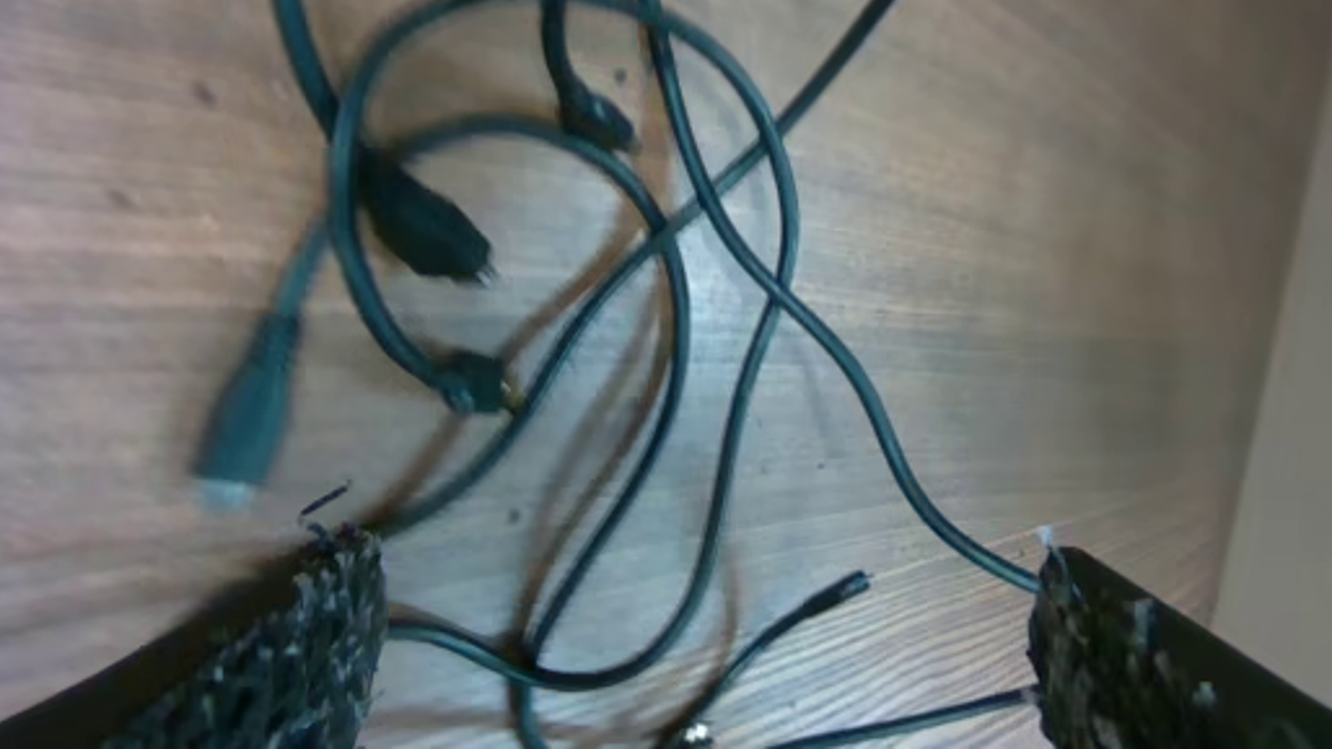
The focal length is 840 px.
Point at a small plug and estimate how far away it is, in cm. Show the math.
Pixel: (244, 426)
Endpoints: (219, 506), (282, 314)
Size in pixels = sqrt((282 - 219)**2 + (506 - 314)**2) = 202 px
Physical size ~ 4.7 cm
Depth = focal length * physical size / size in pixels = 840 * 4.7 / 202 = 19.5 cm
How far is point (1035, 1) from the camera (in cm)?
40.2
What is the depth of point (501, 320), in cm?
23.5
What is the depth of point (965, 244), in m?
0.395
